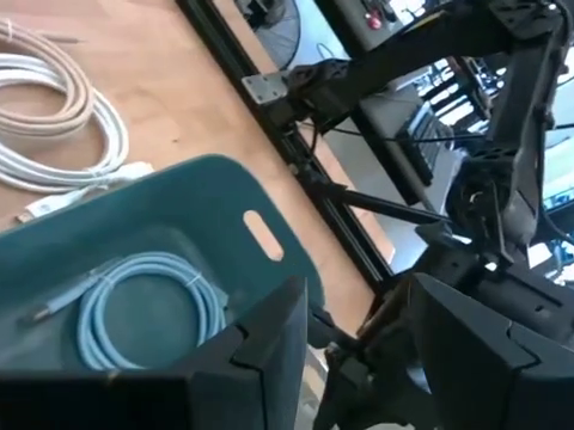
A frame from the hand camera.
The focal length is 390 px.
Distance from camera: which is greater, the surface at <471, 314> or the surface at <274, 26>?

Probably the surface at <274, 26>.

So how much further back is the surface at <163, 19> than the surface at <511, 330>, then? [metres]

by 0.537 m

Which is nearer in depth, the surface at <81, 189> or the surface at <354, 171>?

Going with the surface at <81, 189>.

